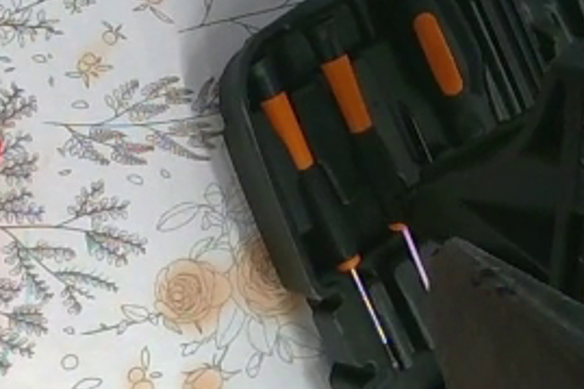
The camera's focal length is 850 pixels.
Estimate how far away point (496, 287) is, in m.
0.119
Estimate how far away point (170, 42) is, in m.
0.349
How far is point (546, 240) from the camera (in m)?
0.275
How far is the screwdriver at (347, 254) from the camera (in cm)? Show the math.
Real span: about 13.8 cm
Endpoints: (254, 65), (401, 363)
Span in the image = sqrt((401 - 254)^2 + (363 - 65)^2) = 332 px
Depth = focal length * real span / span in the image = 850 * 13.8 / 332 = 35.3 cm
